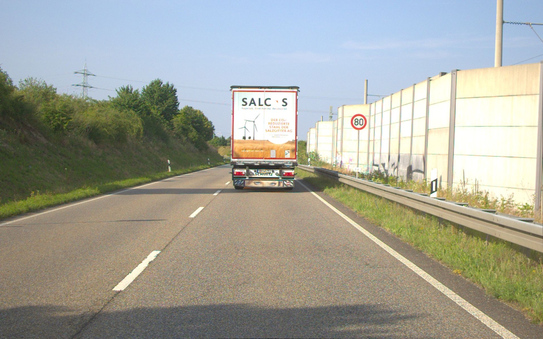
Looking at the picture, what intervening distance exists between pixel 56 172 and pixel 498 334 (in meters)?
34.9

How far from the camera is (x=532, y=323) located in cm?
874

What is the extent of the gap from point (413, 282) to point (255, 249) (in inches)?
166

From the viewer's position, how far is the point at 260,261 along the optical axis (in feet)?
44.6

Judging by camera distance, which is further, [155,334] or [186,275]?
[186,275]

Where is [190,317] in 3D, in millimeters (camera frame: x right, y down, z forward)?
(-727, 1385, 8902)

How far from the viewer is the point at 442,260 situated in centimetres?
1388

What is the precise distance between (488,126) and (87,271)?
23.5 m

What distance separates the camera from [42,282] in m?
11.2

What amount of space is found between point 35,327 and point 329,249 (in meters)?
7.71

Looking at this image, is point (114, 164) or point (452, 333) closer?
point (452, 333)

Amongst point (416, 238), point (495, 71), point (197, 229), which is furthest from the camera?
point (495, 71)

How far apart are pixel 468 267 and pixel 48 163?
3207 centimetres

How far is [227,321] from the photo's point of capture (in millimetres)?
8804

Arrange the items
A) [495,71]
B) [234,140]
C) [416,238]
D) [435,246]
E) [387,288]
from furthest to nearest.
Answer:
[234,140] → [495,71] → [416,238] → [435,246] → [387,288]

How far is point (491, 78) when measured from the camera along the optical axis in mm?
33362

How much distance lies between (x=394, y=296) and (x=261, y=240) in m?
6.61

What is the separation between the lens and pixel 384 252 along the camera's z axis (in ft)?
48.8

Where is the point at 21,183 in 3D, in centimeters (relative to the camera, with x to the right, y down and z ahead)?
(-877, 61, 3422)

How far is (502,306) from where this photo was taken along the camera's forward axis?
31.9 ft

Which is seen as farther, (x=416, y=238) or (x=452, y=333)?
(x=416, y=238)

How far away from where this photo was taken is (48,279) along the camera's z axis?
11.5 m

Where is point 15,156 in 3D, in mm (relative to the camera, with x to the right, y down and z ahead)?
(-10173, -394, 38777)
